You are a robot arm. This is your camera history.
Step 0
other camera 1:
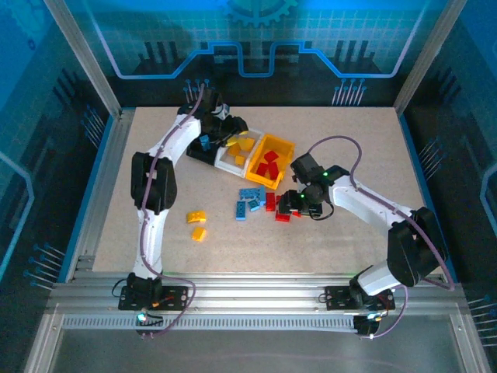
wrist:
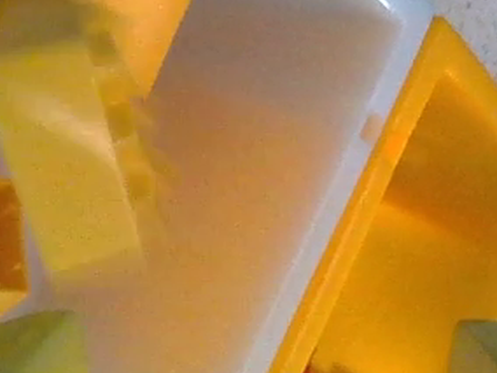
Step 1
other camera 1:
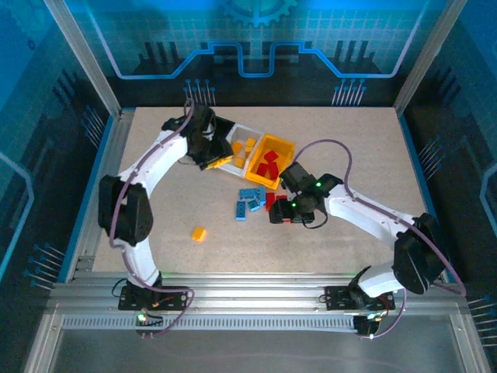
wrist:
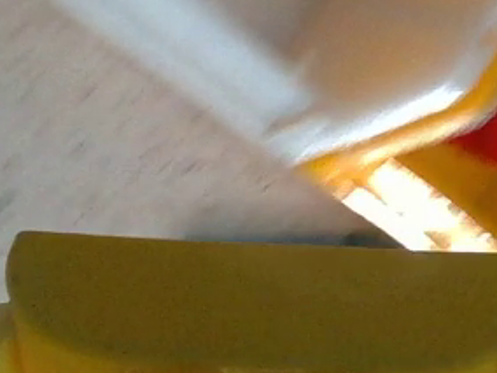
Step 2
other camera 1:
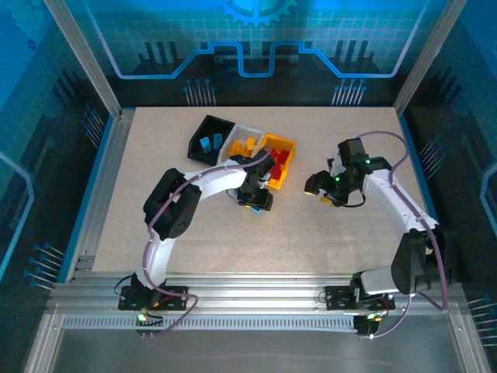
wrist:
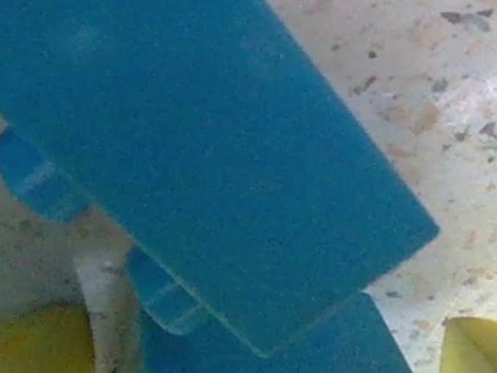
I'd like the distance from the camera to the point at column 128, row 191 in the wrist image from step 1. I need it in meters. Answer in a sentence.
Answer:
In camera coordinates, the point at column 128, row 191 in the wrist image from step 1 has a depth of 0.233 metres.
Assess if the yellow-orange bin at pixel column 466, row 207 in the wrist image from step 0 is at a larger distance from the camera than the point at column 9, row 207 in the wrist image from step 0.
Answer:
Yes.
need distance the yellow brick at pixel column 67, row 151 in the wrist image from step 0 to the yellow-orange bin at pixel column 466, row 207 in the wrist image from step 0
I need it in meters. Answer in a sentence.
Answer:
distance from the yellow brick at pixel column 67, row 151 in the wrist image from step 0 to the yellow-orange bin at pixel column 466, row 207 in the wrist image from step 0 is roughly 0.171 metres
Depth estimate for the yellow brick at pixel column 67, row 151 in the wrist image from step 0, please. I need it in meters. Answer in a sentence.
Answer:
The depth of the yellow brick at pixel column 67, row 151 in the wrist image from step 0 is 0.148 metres.
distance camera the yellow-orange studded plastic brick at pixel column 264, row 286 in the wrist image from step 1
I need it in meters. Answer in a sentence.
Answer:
The yellow-orange studded plastic brick at pixel column 264, row 286 in the wrist image from step 1 appears at a camera distance of 0.083 metres.
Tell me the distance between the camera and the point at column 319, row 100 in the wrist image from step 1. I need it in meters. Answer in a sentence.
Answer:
Relative to the camera, the point at column 319, row 100 in the wrist image from step 1 sits at a depth of 0.200 metres.
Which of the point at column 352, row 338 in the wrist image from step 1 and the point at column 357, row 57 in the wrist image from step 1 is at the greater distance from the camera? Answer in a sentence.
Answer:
Of the two, the point at column 352, row 338 in the wrist image from step 1 and the point at column 357, row 57 in the wrist image from step 1, the farther is the point at column 357, row 57 in the wrist image from step 1.
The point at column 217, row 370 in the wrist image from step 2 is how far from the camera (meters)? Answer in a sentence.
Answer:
In camera coordinates, the point at column 217, row 370 in the wrist image from step 2 has a depth of 0.079 metres.
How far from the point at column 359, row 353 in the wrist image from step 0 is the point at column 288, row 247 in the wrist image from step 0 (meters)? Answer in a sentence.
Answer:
A string stretched from the point at column 288, row 247 in the wrist image from step 0 to the point at column 359, row 353 in the wrist image from step 0 would measure 0.131 metres.
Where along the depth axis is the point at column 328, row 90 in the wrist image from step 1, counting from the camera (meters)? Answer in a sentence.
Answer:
From where the picture was taken, the point at column 328, row 90 in the wrist image from step 1 is about 0.203 metres away.
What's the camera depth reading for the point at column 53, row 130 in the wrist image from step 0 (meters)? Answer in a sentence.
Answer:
The point at column 53, row 130 in the wrist image from step 0 is at a depth of 0.146 metres.
